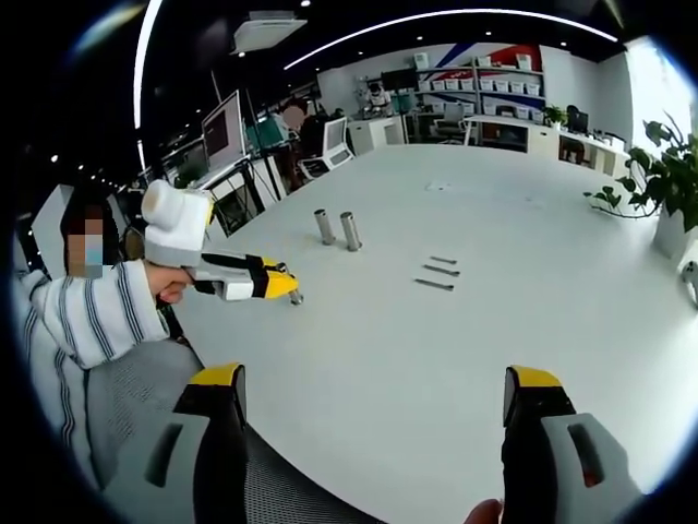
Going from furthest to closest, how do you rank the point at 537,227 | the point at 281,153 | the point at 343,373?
the point at 281,153
the point at 537,227
the point at 343,373

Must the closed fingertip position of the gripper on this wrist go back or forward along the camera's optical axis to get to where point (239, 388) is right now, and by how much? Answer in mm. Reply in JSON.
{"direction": "back", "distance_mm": 45}

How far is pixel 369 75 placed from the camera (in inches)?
160.39

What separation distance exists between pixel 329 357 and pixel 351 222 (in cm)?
20.7

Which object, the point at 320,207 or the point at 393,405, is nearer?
the point at 393,405

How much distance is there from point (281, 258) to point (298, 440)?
323mm

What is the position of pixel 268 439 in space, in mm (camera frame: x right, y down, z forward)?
(-94, 170, 167)

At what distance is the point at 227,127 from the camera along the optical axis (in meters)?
0.59

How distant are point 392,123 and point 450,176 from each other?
3.62m

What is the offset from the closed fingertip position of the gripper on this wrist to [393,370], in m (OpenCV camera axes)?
(0.025, 0.041, 0.086)

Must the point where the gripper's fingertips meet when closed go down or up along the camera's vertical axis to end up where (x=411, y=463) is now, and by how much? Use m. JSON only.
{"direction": "down", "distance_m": 0.100}

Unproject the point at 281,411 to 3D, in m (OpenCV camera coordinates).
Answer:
(-0.084, 0.147, 0.193)

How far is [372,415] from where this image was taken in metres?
0.18

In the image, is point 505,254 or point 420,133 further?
point 420,133

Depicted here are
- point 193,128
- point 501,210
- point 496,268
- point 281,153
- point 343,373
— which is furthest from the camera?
point 193,128

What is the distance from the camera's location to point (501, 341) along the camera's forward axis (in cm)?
20.5

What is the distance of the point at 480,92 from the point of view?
335.8cm

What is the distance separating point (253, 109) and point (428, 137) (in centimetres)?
409.6

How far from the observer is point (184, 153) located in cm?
322.3

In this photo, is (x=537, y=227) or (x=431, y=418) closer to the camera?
(x=431, y=418)

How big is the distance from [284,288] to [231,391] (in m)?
0.19

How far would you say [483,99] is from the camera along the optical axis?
342.5 cm

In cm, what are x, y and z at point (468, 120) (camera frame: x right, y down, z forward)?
(131.9, -185.1, 227.2)

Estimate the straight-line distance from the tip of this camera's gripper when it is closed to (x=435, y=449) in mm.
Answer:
107

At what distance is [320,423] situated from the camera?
0.18m

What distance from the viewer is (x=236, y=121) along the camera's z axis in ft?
1.82
